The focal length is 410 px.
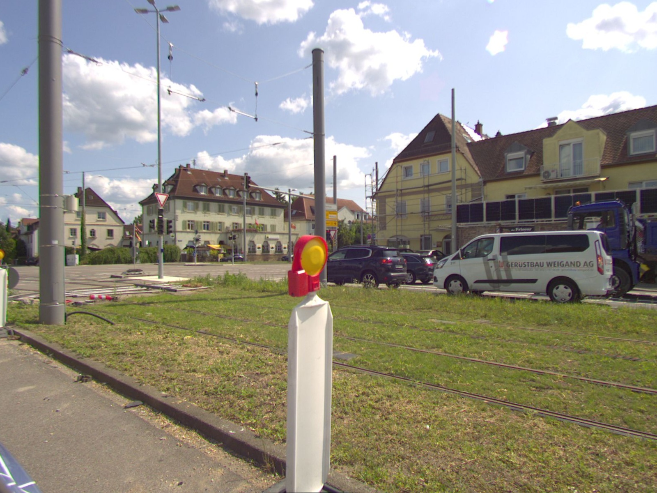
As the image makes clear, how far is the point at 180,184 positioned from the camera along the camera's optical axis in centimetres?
6739

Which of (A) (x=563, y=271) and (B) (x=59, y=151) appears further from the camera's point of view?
(A) (x=563, y=271)

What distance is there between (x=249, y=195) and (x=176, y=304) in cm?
6683

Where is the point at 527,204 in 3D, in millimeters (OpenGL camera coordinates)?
(11057, 2259, -23073)

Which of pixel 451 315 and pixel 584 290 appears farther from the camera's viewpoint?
pixel 584 290

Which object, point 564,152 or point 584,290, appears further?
point 564,152

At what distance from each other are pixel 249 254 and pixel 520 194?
48015mm

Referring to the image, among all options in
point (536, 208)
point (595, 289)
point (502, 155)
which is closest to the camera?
point (595, 289)

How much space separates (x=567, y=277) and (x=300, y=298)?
7560mm

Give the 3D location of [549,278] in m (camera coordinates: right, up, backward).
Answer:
(6.00, -0.85, -11.27)

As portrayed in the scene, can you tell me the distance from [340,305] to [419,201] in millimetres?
23858

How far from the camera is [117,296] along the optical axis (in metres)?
13.3

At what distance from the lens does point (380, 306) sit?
1112 cm

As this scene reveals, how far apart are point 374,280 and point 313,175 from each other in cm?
435

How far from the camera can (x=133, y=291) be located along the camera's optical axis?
1576 cm

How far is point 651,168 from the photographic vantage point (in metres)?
23.5

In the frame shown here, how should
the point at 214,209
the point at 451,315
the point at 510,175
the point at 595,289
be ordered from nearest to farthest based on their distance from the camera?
the point at 451,315 < the point at 595,289 < the point at 510,175 < the point at 214,209

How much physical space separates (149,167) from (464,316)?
56.5 feet

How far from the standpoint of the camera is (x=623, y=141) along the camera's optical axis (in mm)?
25114

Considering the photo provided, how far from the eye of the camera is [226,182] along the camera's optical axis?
250 feet

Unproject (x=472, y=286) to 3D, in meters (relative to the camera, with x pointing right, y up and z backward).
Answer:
(4.20, -1.14, -12.07)

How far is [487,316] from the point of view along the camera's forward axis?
947 centimetres

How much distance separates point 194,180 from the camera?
7067cm
